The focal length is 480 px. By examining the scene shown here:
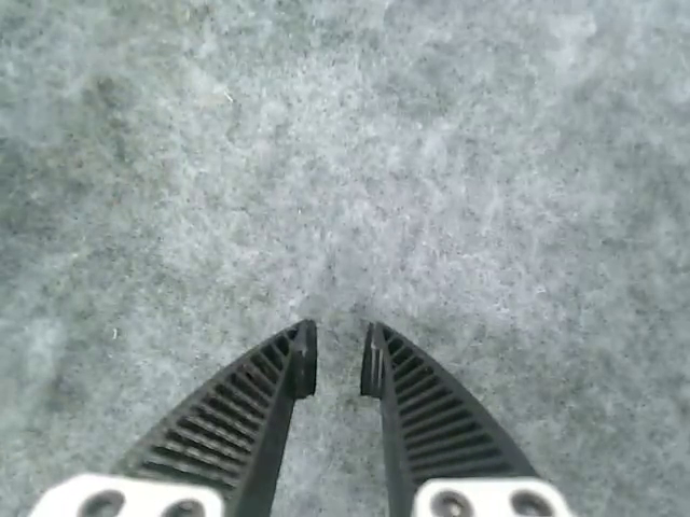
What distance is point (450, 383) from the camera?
10.5cm

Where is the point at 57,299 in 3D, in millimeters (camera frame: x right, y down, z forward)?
(-87, 12, 142)

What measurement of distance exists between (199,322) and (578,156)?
0.12 m

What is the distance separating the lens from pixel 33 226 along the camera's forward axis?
146 millimetres

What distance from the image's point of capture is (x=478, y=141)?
0.15 m

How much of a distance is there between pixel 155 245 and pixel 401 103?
0.09m

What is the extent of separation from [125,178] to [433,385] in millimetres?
109

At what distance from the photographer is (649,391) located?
13.9 cm

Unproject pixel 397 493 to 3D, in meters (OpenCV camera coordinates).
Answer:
(0.007, 0.041, 0.085)

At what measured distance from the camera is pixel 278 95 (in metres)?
0.15

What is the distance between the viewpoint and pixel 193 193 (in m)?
0.15

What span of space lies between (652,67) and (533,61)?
0.04m

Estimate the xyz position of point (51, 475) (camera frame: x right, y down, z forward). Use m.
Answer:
(-0.085, 0.060, 0.135)

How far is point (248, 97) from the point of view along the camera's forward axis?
0.15 m

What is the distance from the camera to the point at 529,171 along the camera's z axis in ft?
0.49

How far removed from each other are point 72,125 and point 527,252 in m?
0.14

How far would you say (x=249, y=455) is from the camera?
8.4 centimetres

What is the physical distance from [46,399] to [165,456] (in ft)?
0.26
